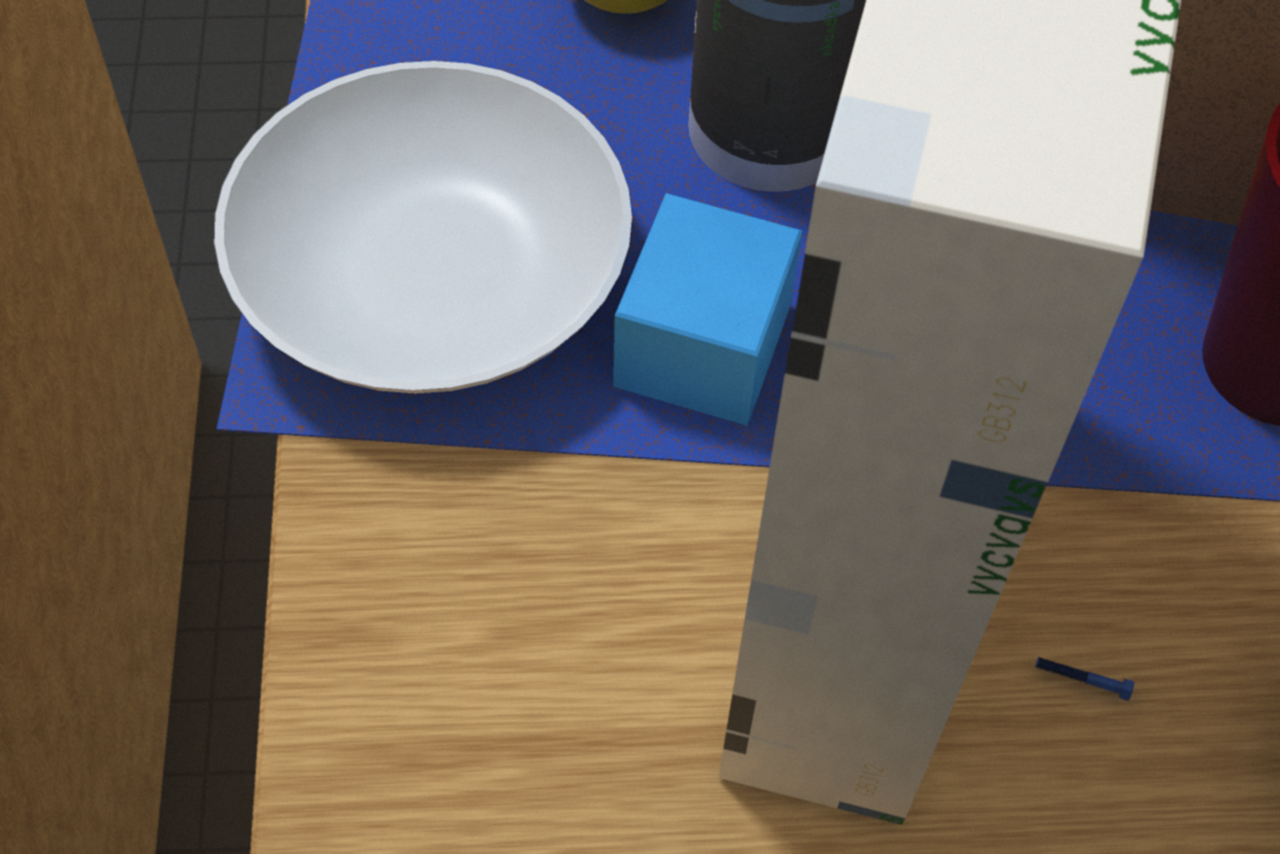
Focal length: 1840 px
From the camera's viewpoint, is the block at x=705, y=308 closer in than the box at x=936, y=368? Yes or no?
no
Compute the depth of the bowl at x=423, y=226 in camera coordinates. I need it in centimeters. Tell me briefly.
65.3 centimetres, roughly.
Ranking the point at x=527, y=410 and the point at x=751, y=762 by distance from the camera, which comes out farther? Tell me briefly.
Farther: the point at x=527, y=410
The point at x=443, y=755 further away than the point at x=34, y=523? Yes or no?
no
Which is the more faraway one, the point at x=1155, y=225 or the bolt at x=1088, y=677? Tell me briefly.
The point at x=1155, y=225 is further.
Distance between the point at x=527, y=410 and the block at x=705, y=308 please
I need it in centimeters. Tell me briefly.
Roughly 7.3 centimetres.
